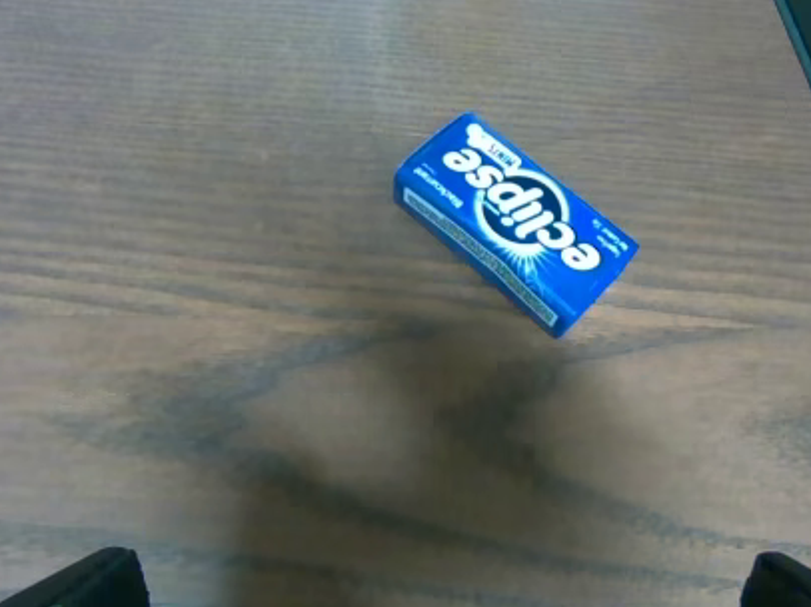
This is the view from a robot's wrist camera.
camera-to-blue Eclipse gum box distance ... 20.9 centimetres
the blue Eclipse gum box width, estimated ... 3.9 centimetres
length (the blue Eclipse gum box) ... 7.7 centimetres
